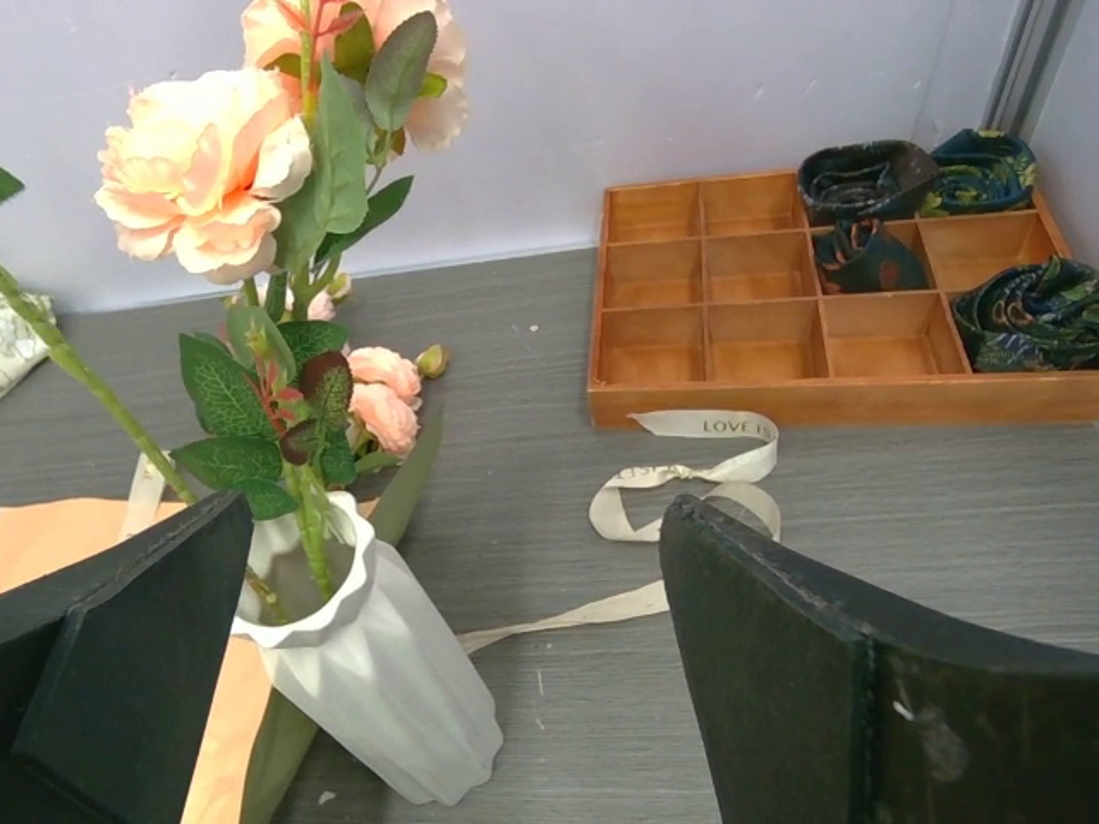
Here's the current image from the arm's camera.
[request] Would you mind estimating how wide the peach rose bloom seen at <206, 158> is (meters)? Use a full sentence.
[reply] The span of the peach rose bloom seen at <206, 158> from edge to edge is 0.058 m.
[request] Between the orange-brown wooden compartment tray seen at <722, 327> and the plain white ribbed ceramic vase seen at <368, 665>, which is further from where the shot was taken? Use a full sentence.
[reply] Of the plain white ribbed ceramic vase seen at <368, 665> and the orange-brown wooden compartment tray seen at <722, 327>, the camera is farther from the orange-brown wooden compartment tray.
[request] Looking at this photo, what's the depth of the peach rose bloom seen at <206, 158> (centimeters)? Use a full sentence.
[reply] Measured from the camera, the peach rose bloom seen at <206, 158> is 21.3 cm away.
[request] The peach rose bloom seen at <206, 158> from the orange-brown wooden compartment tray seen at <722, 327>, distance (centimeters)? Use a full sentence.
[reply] The direct distance between the peach rose bloom seen at <206, 158> and the orange-brown wooden compartment tray seen at <722, 327> works out to 48.3 cm.
